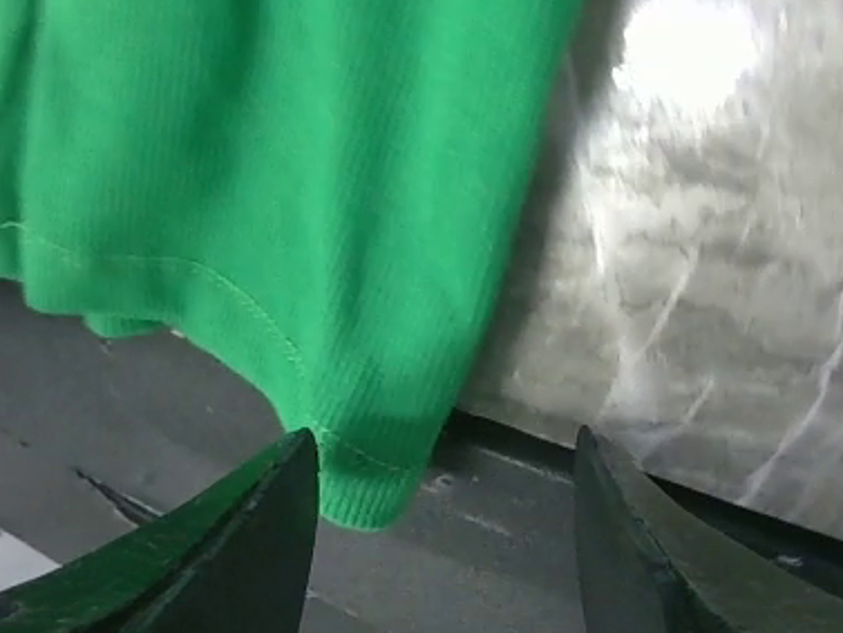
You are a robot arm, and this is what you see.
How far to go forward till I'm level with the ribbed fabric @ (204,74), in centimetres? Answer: About 4.4 centimetres
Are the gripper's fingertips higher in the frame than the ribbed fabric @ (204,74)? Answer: No
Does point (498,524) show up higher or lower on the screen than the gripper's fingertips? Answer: Lower
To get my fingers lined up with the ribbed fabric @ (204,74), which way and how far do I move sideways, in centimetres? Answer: Left 3.9 centimetres
